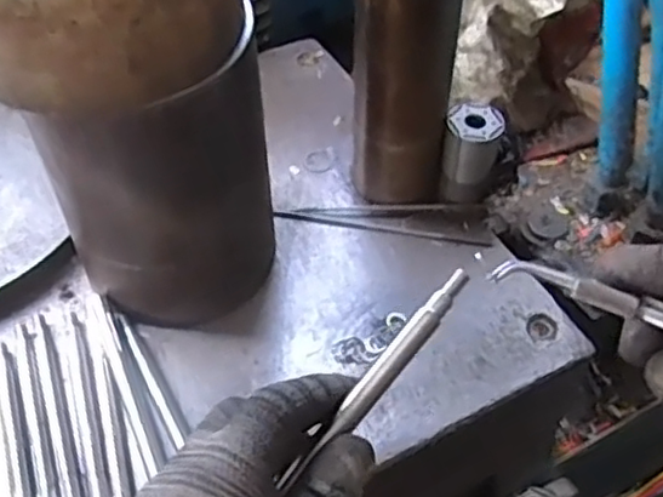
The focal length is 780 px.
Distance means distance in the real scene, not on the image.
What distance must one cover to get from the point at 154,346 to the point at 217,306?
4.7 centimetres

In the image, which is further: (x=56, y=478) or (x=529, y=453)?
(x=529, y=453)

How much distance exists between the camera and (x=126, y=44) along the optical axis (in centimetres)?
34.0

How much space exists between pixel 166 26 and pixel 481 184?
0.275 metres

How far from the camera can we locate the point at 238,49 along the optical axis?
0.398m

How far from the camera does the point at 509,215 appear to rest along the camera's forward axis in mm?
680

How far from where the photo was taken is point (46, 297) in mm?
521

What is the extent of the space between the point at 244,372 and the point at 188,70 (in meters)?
0.198

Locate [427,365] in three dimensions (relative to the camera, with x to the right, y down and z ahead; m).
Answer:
(0.059, 0.072, 0.487)

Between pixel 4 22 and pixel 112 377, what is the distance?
22.5cm

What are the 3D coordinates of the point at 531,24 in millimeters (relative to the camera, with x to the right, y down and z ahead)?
(178, -199, 702)

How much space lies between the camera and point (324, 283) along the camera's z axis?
1.734ft

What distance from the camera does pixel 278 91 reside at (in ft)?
2.173

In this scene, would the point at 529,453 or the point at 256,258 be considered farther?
the point at 529,453

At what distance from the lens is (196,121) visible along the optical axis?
1.284 ft

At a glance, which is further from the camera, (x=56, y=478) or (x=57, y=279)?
(x=57, y=279)

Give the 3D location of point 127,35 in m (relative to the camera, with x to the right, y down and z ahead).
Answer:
(-0.088, -0.092, 0.337)

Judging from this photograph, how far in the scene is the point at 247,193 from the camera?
0.481 meters

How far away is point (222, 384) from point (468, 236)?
0.662ft

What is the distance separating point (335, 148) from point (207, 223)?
0.185 metres

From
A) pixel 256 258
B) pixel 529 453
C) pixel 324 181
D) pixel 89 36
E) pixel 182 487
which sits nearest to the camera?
pixel 182 487

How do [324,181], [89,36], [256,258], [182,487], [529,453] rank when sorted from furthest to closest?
1. [529,453]
2. [324,181]
3. [256,258]
4. [89,36]
5. [182,487]

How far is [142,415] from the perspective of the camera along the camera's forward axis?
45.6cm
